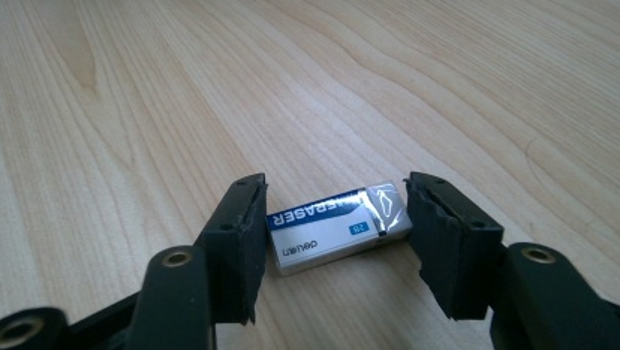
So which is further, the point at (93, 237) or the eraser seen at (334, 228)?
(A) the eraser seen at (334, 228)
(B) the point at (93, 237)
B
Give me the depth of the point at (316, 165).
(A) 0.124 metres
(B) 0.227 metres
A
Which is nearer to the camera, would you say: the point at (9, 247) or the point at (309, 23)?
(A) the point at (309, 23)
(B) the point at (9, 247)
B
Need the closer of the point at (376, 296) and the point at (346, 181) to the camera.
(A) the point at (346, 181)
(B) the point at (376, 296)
B
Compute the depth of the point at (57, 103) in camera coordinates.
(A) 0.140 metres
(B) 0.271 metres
A
